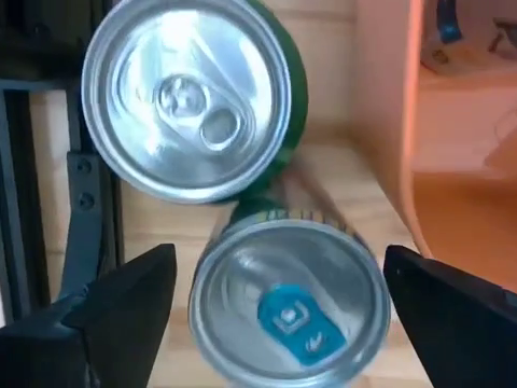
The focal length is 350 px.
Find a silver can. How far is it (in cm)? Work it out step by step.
Position in the image: (289, 308)
Edge pixels: (208, 360), (360, 238)
Size in pixels = sqrt((360 - 208)^2 + (360 - 238)^2) = 195 px
Real size: about 5.4 cm
Distance from the camera = focal length * real size / size in pixels = 350 * 5.4 / 195 = 9.7 cm
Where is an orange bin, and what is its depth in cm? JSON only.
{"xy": [474, 140], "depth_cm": 19.9}
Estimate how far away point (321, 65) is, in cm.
19.5
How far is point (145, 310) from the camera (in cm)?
8.2
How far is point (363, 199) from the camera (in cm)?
21.4
